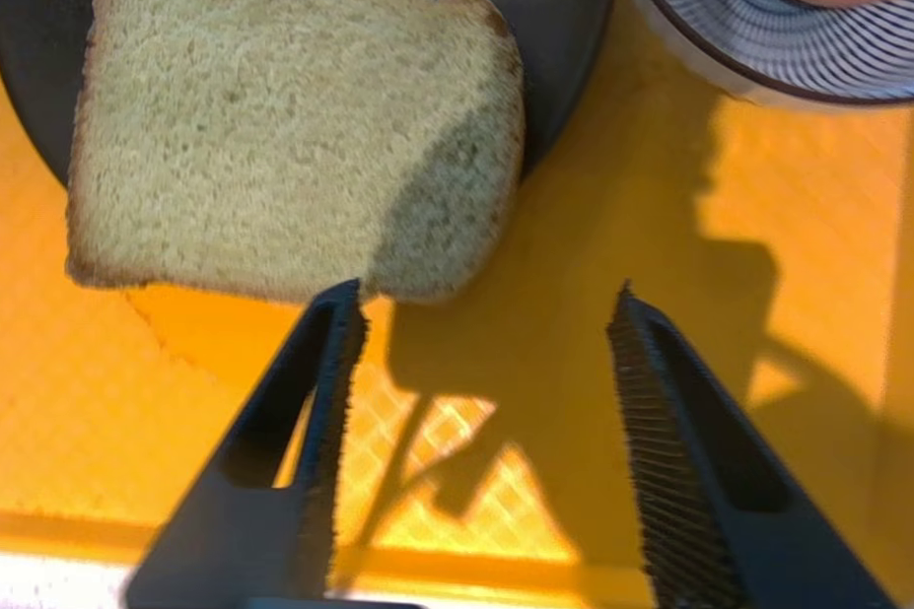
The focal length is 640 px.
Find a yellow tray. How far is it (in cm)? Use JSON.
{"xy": [17, 400], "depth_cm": 24.7}
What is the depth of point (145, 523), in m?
0.244
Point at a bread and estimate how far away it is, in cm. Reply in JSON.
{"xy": [298, 137], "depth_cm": 18.7}
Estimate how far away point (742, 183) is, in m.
0.201
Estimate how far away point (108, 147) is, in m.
0.195
